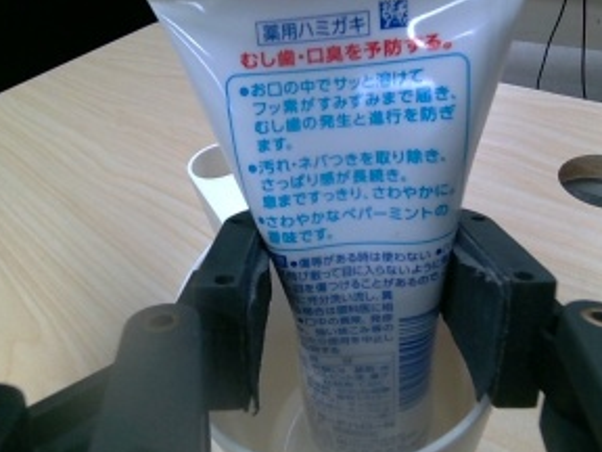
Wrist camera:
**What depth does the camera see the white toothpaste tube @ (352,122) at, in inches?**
2.8

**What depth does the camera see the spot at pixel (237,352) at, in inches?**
3.0

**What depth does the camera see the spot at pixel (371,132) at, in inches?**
2.8

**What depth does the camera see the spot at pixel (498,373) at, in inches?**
2.9

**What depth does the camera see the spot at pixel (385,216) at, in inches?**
3.0

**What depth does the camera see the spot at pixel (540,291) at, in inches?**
2.7

